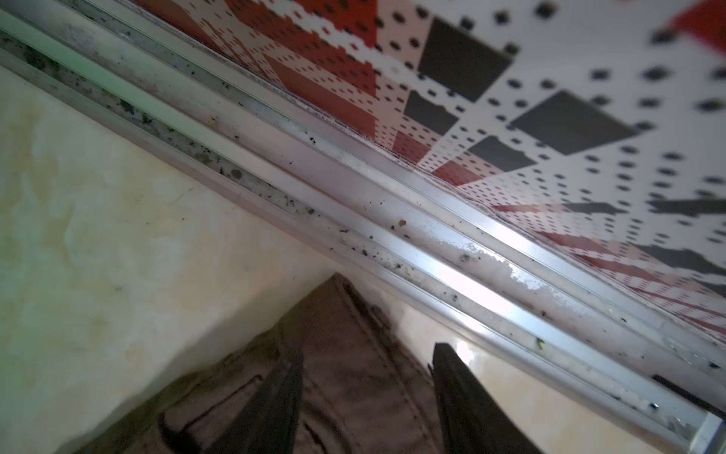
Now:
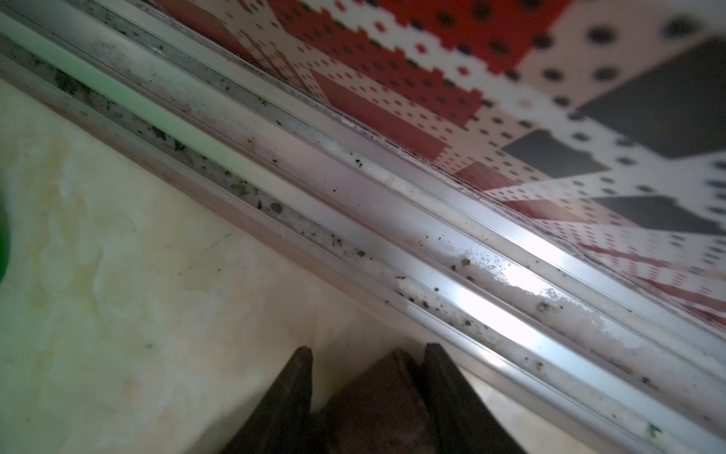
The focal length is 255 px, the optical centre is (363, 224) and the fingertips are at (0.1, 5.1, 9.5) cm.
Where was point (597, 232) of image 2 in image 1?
[491, 187]
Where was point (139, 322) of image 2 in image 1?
[109, 268]
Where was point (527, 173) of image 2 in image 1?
[428, 135]
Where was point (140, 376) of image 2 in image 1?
[109, 316]
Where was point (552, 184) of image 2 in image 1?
[444, 142]
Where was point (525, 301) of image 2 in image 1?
[450, 254]
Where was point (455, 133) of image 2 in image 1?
[374, 104]
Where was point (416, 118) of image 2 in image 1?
[346, 93]
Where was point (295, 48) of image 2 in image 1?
[248, 35]
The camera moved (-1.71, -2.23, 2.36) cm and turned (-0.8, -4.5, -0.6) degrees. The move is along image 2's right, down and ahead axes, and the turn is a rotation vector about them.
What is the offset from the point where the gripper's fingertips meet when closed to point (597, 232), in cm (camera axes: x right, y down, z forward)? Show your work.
Match in image 1: (491, 187)
Lens distortion: small
Without the rotation = (491, 187) rotated by (0.8, 4.5, 0.6) degrees = (518, 183)
Shift in x = 518 - 597 = -79 px
Pixels from centre = 518 - 363 = 155 px
Depth = (focal length * move right - pixels from centre * move ahead) / shift = (255 * (-1.71) - 155 * 2.36) / (-79) = (-436.05 - 365.8) / (-79) = -801.85 / (-79) = 10.2 cm
Right of the camera = (x - centre x) * depth / focal length = (597 - 363) * 10.2 / 255 = 9.4 cm
Down from the camera = (y - centre y) * depth / focal length = (232 - 224) * 10.2 / 255 = 0.3 cm
From the fingertips = (right, down, depth) - fingertips = (9.4, 0.3, 10.2) - (0.1, 5.1, 9.5) = (9.3, -4.8, 0.7) cm
Is that point where the fingertips would close? no
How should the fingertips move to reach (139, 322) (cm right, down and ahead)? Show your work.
Match in image 1: (109, 268)
Lens distortion: small
Without the rotation = (109, 268) rotated by (0.8, 4.5, 0.6) degrees = (146, 259)
Shift in y = 259 - 322 = -63 px
Pixels from centre = 259 - 224 = 35 px
Depth = (focal length * move down - pixels from centre * move ahead) / shift = (255 * (-2.23) - 35 * 2.36) / (-63) = (-568.65 - 82.6) / (-63) = -651.25 / (-63) = 10.3 cm
Right of the camera ≈ -9.1 cm
Down from the camera ≈ 3.7 cm
From the fingertips = (right, down, depth) - fingertips = (-9.1, 3.7, 10.3) - (0.1, 5.1, 9.5) = (-9.2, -1.4, 0.8) cm
Is that point where the fingertips would close? no
